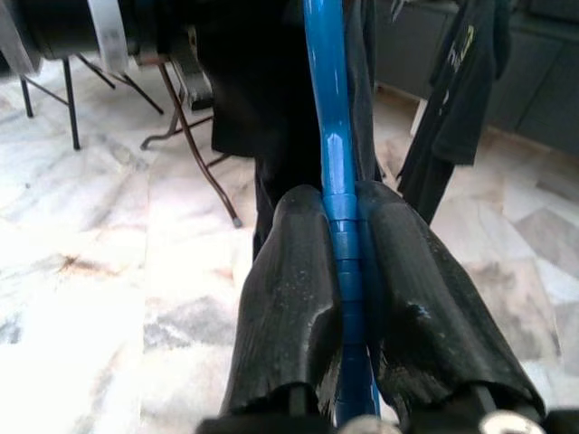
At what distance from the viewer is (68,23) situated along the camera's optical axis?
143mm

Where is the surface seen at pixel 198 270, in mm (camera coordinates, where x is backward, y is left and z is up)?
(-1123, 286, -173)

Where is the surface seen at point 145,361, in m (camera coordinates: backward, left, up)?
(-0.897, 0.361, -0.362)

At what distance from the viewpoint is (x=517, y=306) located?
3.460ft

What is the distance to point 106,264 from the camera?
3.730ft

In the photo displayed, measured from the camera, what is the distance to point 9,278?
1.097m

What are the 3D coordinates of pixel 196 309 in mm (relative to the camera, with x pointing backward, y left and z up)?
(-1011, 263, -264)

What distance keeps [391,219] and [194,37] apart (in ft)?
0.453

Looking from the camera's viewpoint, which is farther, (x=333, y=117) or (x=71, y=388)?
(x=71, y=388)

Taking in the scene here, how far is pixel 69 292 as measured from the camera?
105.2 centimetres

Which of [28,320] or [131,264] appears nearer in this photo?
[28,320]

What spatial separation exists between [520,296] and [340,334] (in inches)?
48.77

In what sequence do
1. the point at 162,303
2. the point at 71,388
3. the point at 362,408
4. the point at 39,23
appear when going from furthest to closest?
the point at 162,303 → the point at 71,388 → the point at 39,23 → the point at 362,408

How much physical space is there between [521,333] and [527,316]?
0.220 ft

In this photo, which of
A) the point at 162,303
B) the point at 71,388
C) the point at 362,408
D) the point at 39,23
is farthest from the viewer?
the point at 162,303

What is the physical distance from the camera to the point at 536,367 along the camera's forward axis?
0.916 meters

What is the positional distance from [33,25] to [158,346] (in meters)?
0.917

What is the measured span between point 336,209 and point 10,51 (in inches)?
5.75

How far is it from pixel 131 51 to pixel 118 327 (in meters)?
0.966

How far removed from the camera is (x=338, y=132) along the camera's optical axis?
0.093 metres

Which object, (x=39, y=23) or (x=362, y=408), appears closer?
(x=362, y=408)

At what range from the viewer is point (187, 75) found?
17.4cm

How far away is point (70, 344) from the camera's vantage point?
927 millimetres
